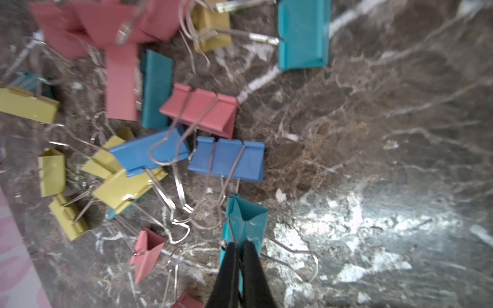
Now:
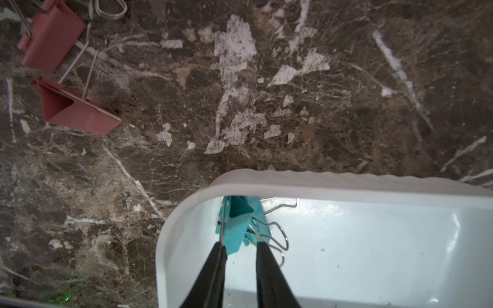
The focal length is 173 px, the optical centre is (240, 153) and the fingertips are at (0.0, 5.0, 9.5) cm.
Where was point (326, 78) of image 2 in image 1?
[411, 277]
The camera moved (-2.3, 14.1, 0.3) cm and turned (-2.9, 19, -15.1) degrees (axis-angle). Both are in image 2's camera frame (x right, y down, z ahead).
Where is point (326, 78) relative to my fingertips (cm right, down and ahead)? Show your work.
Same point in image 1: (411, 277)
Lens distortion: small
With the camera's turn undone = (411, 277) rotated by (2.9, -19, 15.1) degrees = (294, 268)
Parallax in y = 268 − 78 = 190 px
Pixels from centre = 268 − 153 = 115 px
Depth = (focal length × move down − pixels from centre × move ahead) / parallax = (173 × 14.1 − 115 × 0.3) / 190 = (2439.3 − 34.5) / 190 = 2404.8 / 190 = 12.7 cm
Right of the camera ≈ 6.3 cm
Down from the camera ≈ -5.2 cm
From the fingertips = (right, down, depth) − fingertips = (6.3, -5.2, 12.7) − (0.0, 5.0, 9.5) = (6.3, -10.2, 3.2) cm
Between the fingers? no
